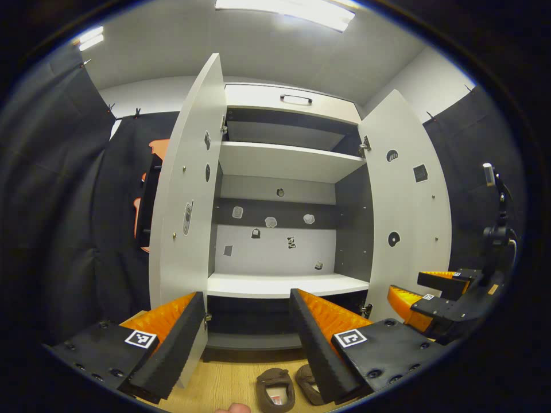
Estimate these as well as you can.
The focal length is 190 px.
Question: In this picture, how far from the camera is the surface at <303, 276> (centimeters)? Format: JSON
Answer: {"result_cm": 68.3}

Question: In this picture, how far from the camera is the surface at <134, 300> (centimeters)? Format: JSON
Answer: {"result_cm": 69.5}

Question: In this picture, how far from the camera is the surface at <245, 71> (centimeters)? Format: JSON
Answer: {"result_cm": 164.1}

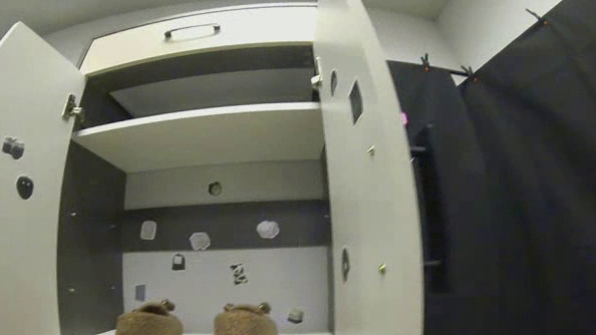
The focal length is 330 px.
Question: In this picture, how far from the camera is the surface at <85, 329> (centimeters)? Format: JSON
Answer: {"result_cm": 44.1}

Question: In this picture, how far from the camera is the surface at <183, 193> (centimeters)? Format: JSON
Answer: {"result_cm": 70.7}

Question: In this picture, how far from the camera is the surface at <504, 164> (centimeters)? Format: JSON
Answer: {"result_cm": 87.3}

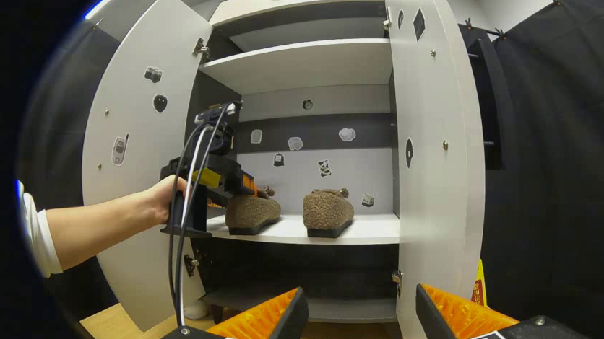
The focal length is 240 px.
Question: In this picture, how far from the camera is the surface at <355, 33> (centimeters)? Format: JSON
Answer: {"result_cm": 55.4}

Question: In this picture, how far from the camera is the surface at <259, 212> (centimeters)? Format: JSON
Answer: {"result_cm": 45.1}

Question: In this picture, how far from the camera is the surface at <318, 252> (centimeters)? Format: JSON
Answer: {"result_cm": 64.7}

